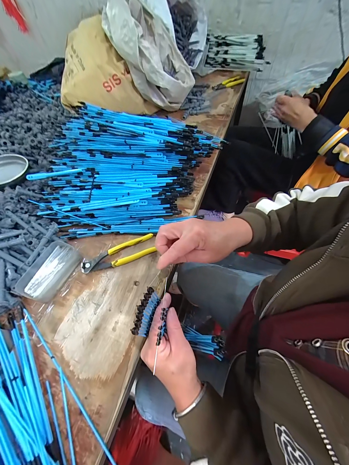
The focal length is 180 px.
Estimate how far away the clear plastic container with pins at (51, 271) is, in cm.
38.1
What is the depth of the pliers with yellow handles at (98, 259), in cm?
39.8
